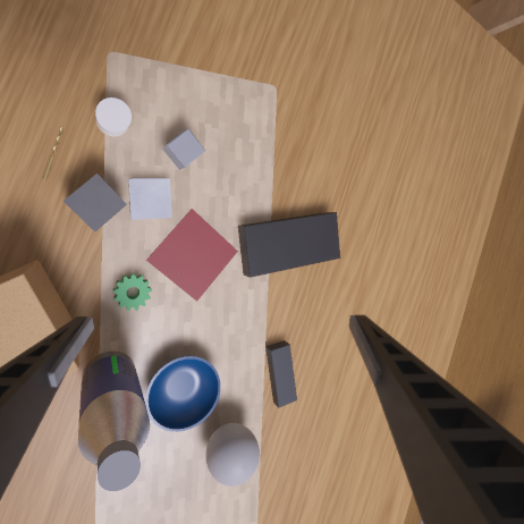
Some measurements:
- Q: in the gripper frame, how should the end effector translate to align with the cylinder located at 112,117?
- 5.1 in to the left, 2.2 in up
- Please report the left/right offset of the tile located at 193,255 from the gripper.
- 2.2 in to the left
- You're looking through the wrist camera. How would you move to aim straight at the bottle located at 112,419?
- 3.9 in to the left, 6.5 in down
- How far left or right of the fingertips is the cube located at 95,202?
- 5.6 in to the left
- How far forward, along the gripper's axis, is the block located at 184,149 from the tips of the jaws?
- 11.4 in
- What's the z-distance of the cylinder located at 112,117 from the camera?
- 14.8 in
- To get my fingers lined up with the gear located at 137,297, which way and how far do I move sideways?
- 4.5 in to the left
- would 19 in of forward travel leave the gripper short of the tile located at 193,255
- no
